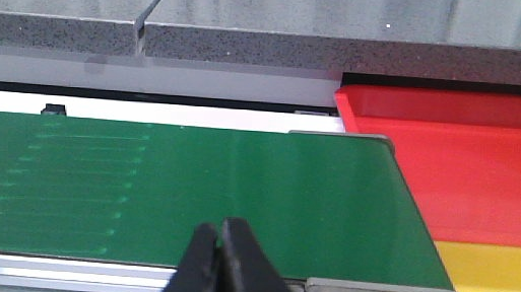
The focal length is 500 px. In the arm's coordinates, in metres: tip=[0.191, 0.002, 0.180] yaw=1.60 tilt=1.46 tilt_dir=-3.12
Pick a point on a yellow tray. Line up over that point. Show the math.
Yellow tray: at (500, 280)
Spot straight below the gripper: below the image
Error right in the image ≈ 0.192 m
Error up in the image ≈ 0.167 m
Image right, in the arm's axes = (cos(yaw), sin(yaw)) = (cos(1.60), sin(1.60)) = (-0.029, 1.000)
Image up, in the arm's axes = (-sin(yaw), cos(yaw)) = (-1.000, -0.029)
Move = error right · image right + error up · image up = 0.192 · (-0.029, 1.000) + 0.167 · (-1.000, -0.029) = (-0.173, 0.187) m
Target = tip + move = (0.191, 0.002) + (-0.173, 0.187) = (0.018, 0.189) m
Distance to move = √((-0.173)² + 0.187²) = 0.255 m
Lined up already (within 0.02 m)? 0.255 ≥ 0.02, so no
